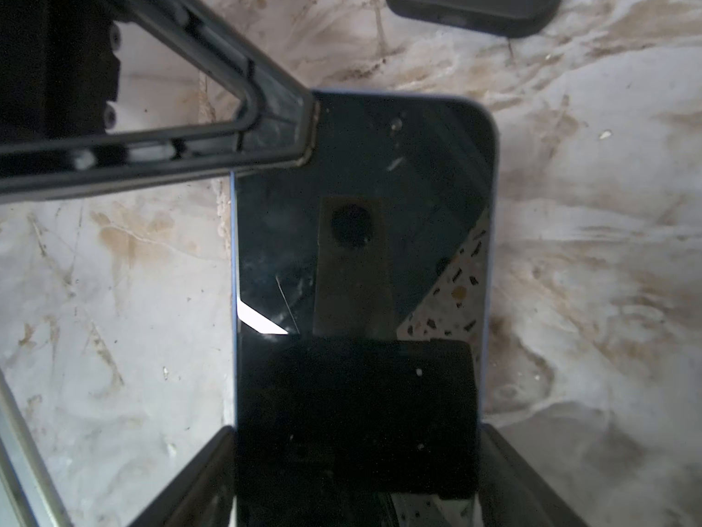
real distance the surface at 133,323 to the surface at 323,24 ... 0.166 m
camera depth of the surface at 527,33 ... 0.121 m
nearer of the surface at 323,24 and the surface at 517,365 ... the surface at 517,365
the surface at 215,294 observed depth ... 0.144 m
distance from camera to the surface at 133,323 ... 0.156 m
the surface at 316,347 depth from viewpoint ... 0.089 m
